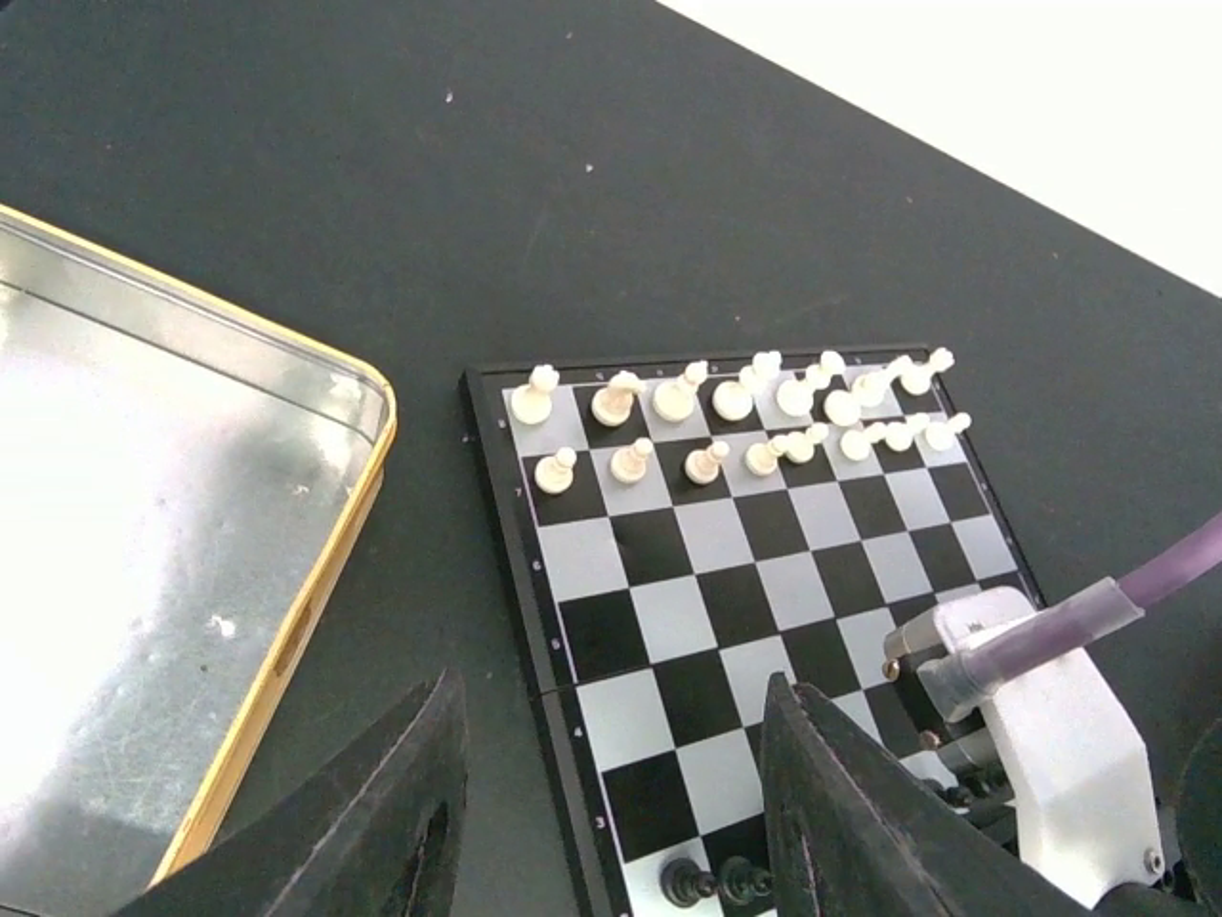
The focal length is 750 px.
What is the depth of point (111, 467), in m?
0.268
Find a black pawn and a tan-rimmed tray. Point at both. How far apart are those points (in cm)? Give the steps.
Black pawn: at (684, 883), depth ≈ 26.0 cm
Tan-rimmed tray: at (193, 449), depth ≈ 28.1 cm
Offset across the image ≈ 23.9 cm
Depth offset = 28.1 − 26.0 = 2.1 cm
Total distance = √(offset across the image² + depth offset²) = √(23.9² + 2.1²) = 24.0 cm
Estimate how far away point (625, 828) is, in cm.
26.7
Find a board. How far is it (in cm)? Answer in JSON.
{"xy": [669, 591], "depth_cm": 31.2}
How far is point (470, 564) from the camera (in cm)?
30.3
